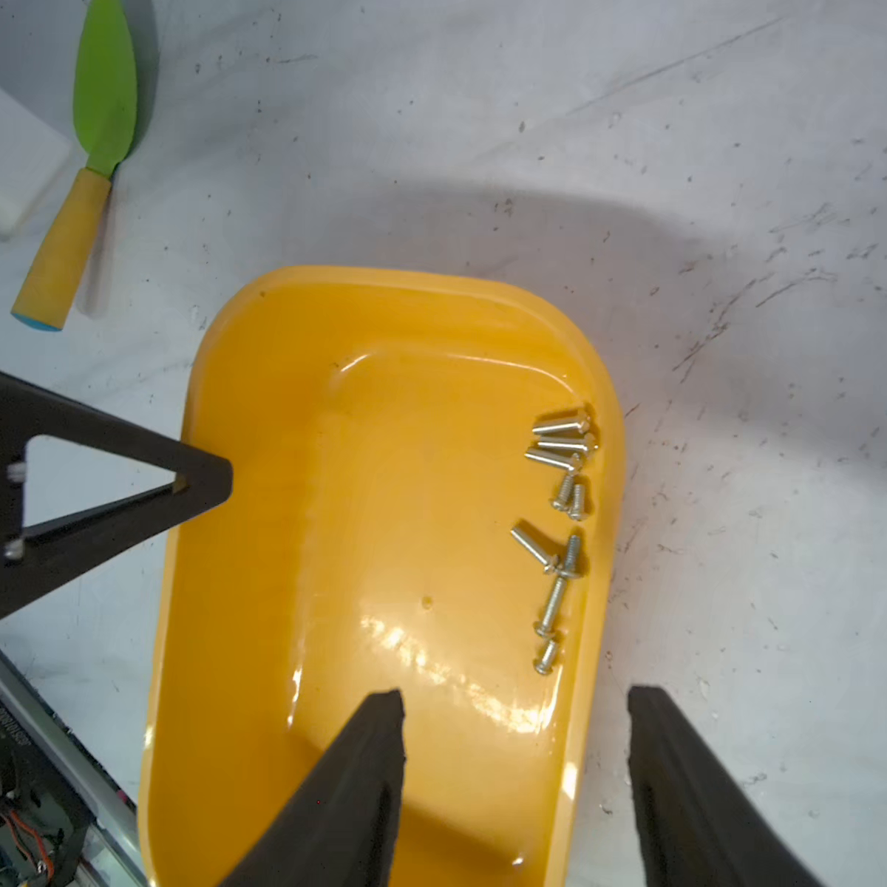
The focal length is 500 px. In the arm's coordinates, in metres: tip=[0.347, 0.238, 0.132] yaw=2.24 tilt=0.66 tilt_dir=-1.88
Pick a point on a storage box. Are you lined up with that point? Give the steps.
Storage box: pixel (422, 644)
Spot straight below the gripper: (585, 637)
Offset right in the image ≈ -0.094 m
Offset up in the image ≈ -0.032 m
Image right, in the arm's axes = (cos(yaw), sin(yaw)) = (cos(2.24), sin(2.24)) = (-0.620, 0.784)
Image up, in the arm's axes = (-sin(yaw), cos(yaw)) = (-0.784, -0.620)
Move = offset right × image right + offset up × image up = -0.094 × (-0.620, 0.784) + (-0.032) × (-0.784, -0.620) = (0.083, -0.054) m
Goal = tip + move = (0.347, 0.238) + (0.083, -0.054) = (0.430, 0.184) m
Length of the move = √(0.083² + (-0.054)²) = 0.099 m
Lined up (within 0.02 m)? 0.099 ≥ 0.02, so no
